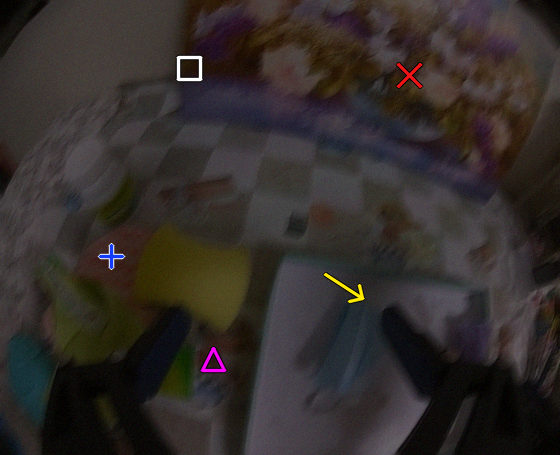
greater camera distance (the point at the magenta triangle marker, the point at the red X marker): the point at the red X marker
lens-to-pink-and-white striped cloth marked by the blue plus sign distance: 0.176 meters
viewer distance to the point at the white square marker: 0.241 meters
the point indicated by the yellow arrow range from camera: 0.211 meters
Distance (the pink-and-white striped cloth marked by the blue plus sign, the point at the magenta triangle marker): 0.140 meters
